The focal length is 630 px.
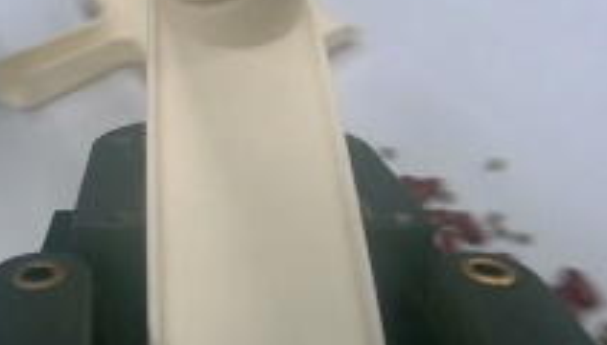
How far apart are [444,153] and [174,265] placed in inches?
9.39

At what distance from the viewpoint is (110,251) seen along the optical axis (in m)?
0.076

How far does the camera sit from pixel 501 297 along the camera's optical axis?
0.240 feet

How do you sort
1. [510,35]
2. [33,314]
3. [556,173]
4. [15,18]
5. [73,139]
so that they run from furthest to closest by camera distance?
[15,18] → [510,35] → [73,139] → [556,173] → [33,314]

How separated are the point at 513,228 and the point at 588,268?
0.029 meters

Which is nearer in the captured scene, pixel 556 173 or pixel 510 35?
pixel 556 173

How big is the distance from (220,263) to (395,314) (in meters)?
0.025

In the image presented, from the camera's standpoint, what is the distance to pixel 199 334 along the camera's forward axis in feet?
0.224

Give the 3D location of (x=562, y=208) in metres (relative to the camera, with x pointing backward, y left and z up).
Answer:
(-0.275, -0.101, -0.015)

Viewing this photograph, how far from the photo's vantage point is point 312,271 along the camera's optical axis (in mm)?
74

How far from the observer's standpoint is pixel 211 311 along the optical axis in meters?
0.070

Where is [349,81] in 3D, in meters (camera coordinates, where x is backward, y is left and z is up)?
(-0.334, -0.022, 0.046)

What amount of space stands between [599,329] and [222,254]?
20.2 cm

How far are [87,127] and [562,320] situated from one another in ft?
0.948

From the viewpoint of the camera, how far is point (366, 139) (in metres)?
0.305

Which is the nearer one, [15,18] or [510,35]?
[510,35]

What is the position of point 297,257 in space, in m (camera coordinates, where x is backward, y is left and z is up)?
(-0.075, 0.001, -0.010)

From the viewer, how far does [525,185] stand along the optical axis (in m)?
0.284

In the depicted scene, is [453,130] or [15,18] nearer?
[453,130]

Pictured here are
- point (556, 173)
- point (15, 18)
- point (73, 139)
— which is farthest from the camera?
point (15, 18)

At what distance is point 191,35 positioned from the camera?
90 mm

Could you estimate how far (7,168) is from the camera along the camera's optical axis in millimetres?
301

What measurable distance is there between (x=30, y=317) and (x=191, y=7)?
0.160 feet
